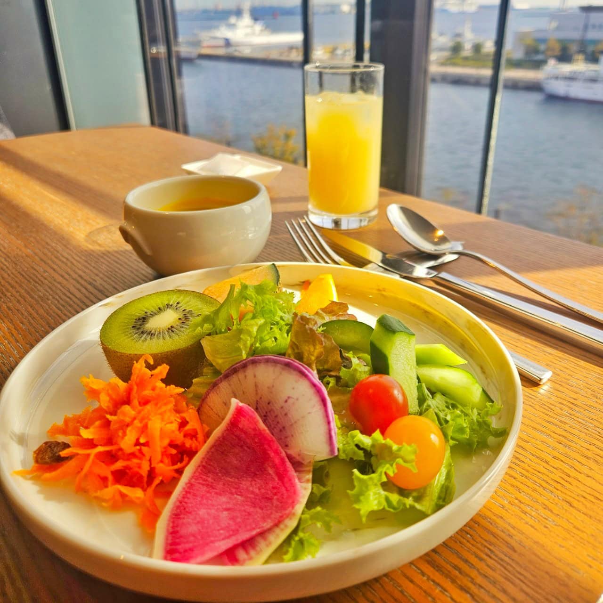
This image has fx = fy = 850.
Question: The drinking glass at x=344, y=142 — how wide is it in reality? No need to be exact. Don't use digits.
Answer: fifty-two millimetres

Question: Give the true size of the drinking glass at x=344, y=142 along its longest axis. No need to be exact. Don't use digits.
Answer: one hundred fifteen millimetres

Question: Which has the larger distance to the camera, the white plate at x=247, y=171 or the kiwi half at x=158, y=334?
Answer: the white plate

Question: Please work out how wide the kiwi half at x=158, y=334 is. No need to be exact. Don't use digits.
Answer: fifty-six millimetres

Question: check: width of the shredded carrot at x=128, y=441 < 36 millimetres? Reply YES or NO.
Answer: NO

